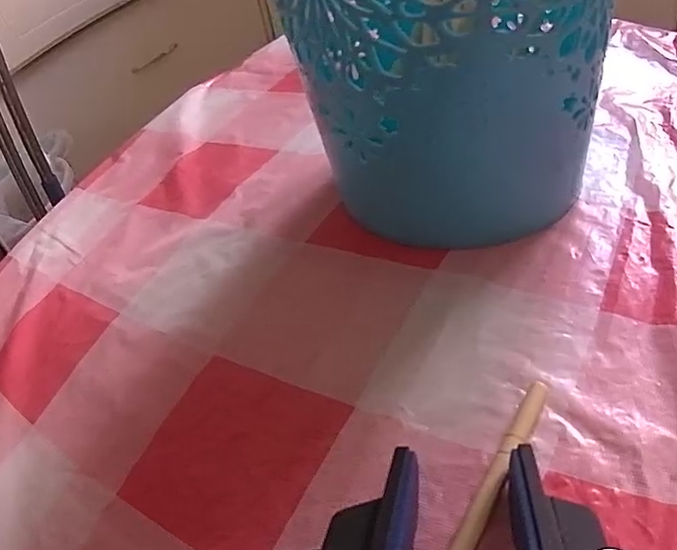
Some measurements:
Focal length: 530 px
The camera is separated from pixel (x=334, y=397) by 149 mm.
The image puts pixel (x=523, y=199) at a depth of 167 mm.
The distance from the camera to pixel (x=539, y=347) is 144 mm.
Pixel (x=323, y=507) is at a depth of 125 mm.
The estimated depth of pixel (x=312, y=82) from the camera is 164 mm.
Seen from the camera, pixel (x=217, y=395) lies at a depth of 160 mm.
